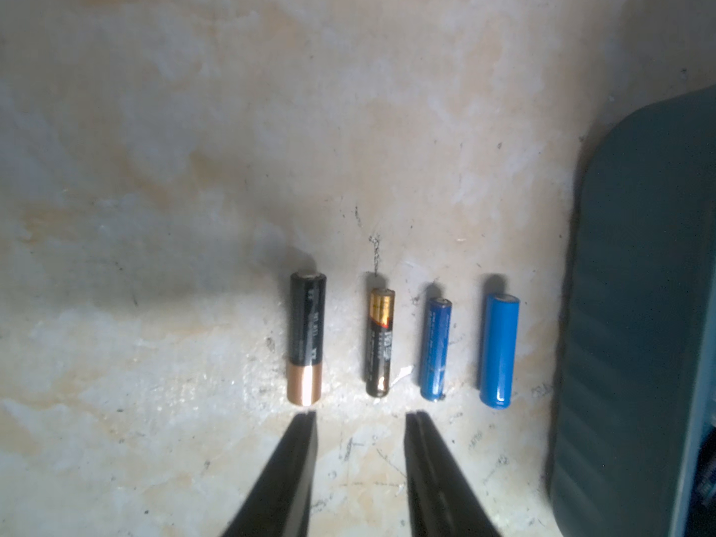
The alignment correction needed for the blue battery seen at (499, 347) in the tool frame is 2.3 in to the right and 0.8 in down.
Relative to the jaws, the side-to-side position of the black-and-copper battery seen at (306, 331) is 1.0 in to the left.
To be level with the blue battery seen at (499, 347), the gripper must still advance 2.0 in.
